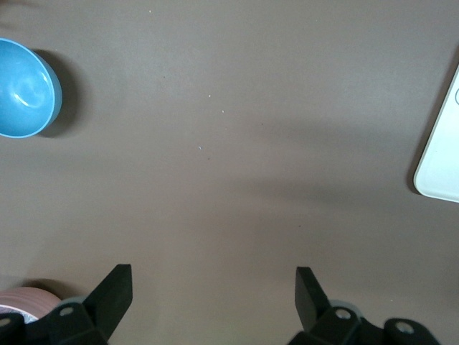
- How should I move — left/right, up/down — so the gripper aims at the blue bowl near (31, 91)?
- left: 30.5 centimeters, up: 16.9 centimeters
- How far should the end effector advance along its axis to be level with the blue bowl?
- around 28.3 centimeters
